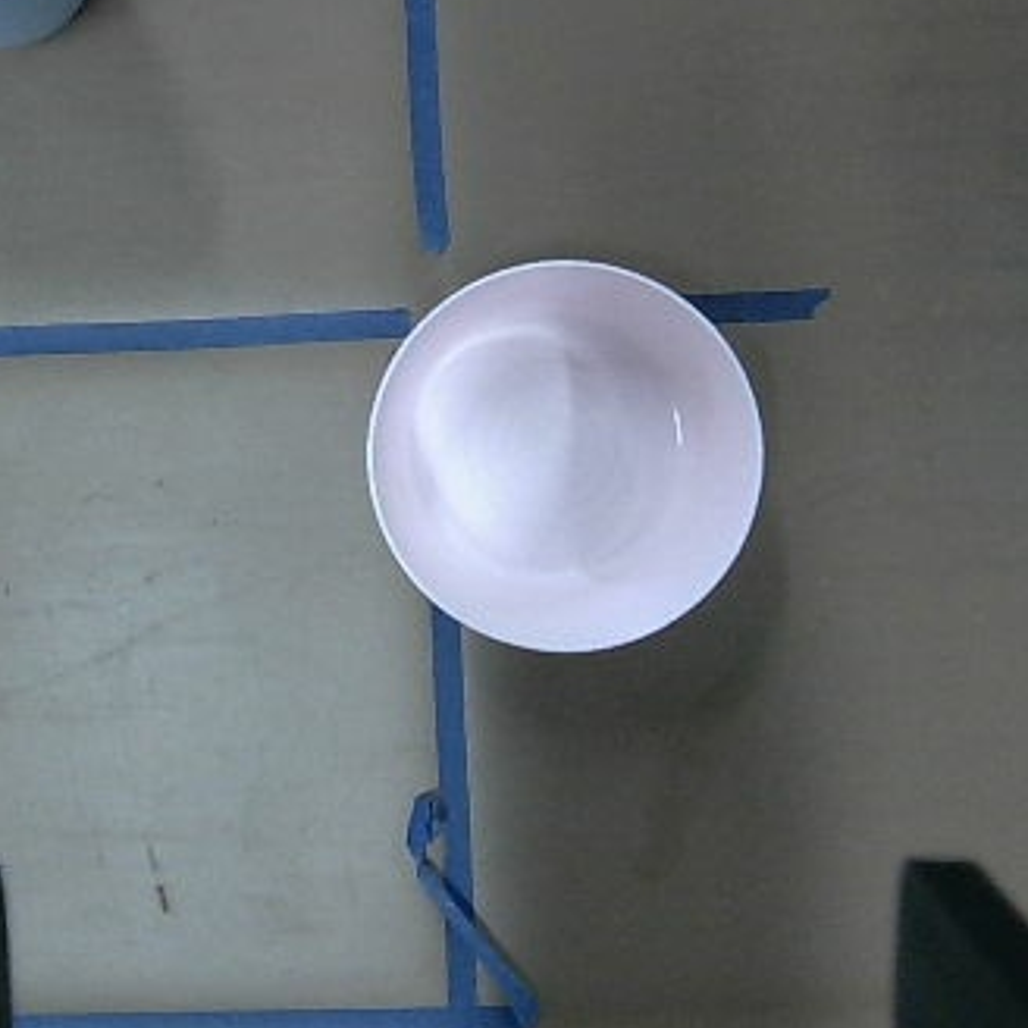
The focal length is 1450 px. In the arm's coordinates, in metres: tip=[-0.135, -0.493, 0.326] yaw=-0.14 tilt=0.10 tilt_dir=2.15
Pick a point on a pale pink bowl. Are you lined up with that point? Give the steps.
Pale pink bowl: pixel (562, 456)
Spot straight below the gripper: (449, 498)
Offset right in the image ≈ 0.038 m
Offset up in the image ≈ 0.013 m
Image right, in the arm's axes = (cos(yaw), sin(yaw)) = (cos(-0.14), sin(-0.14)) = (0.990, -0.140)
Image up, in the arm's axes = (-sin(yaw), cos(yaw)) = (0.140, 0.990)
Move = offset right * image right + offset up * image up = 0.038 * (0.990, -0.140) + 0.013 * (0.140, 0.990) = (0.039, 0.008) m
Target = tip + move = (-0.135, -0.493) + (0.039, 0.008) = (-0.096, -0.485) m
Length of the move = sqrt(0.039^2 + 0.008^2) = 0.040 m
Lined up (within 0.02 m)? 0.040 >= 0.02, so no
